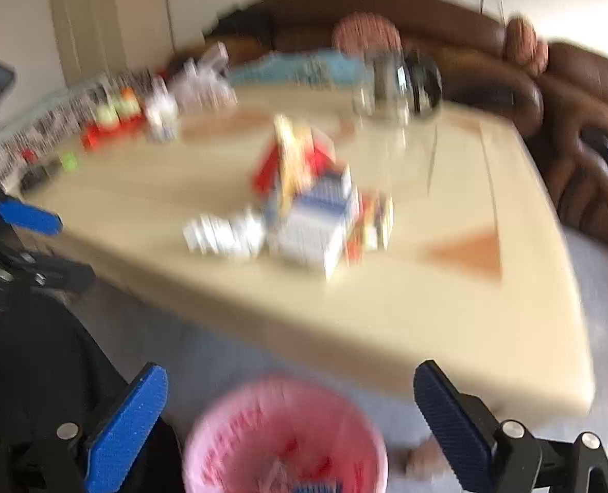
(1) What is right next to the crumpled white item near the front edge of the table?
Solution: A small pile of packets and boxes is right next to it.
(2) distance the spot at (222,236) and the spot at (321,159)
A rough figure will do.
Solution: 5 inches
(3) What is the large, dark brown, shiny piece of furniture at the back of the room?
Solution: A sofa
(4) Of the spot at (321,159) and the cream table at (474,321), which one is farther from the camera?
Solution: The spot at (321,159)
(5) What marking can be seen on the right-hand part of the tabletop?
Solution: There is an orange-brown triangle shape on it.
